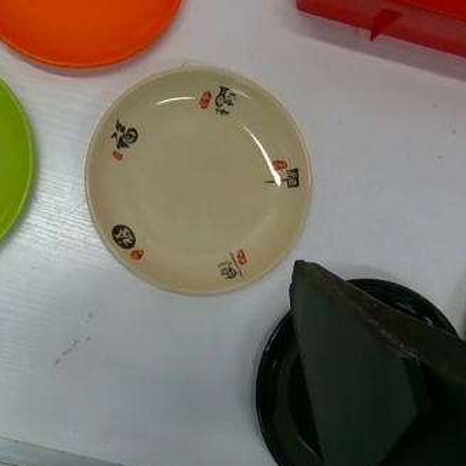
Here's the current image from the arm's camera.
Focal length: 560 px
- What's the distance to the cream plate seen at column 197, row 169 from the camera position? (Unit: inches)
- 15.0 in
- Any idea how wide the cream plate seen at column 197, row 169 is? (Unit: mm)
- 151 mm
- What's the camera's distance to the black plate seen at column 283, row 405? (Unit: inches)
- 14.3 in
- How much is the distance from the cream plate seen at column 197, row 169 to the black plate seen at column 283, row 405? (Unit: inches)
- 6.5 in
